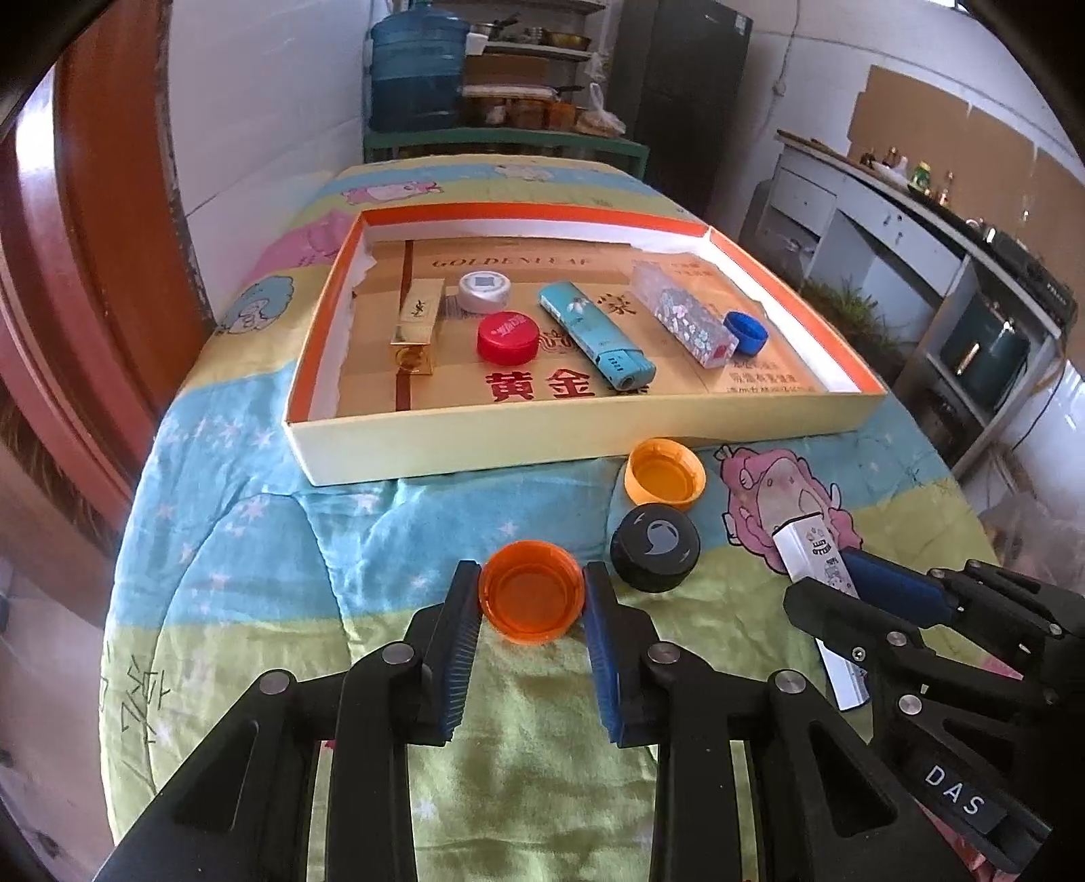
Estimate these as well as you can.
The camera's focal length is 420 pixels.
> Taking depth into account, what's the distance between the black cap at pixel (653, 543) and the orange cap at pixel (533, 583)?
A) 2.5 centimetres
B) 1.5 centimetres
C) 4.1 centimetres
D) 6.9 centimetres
C
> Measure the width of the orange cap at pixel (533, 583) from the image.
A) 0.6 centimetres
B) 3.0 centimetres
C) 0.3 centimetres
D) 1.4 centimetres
B
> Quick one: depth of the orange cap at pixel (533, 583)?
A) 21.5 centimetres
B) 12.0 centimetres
B
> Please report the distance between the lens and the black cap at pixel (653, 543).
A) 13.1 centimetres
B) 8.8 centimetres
A
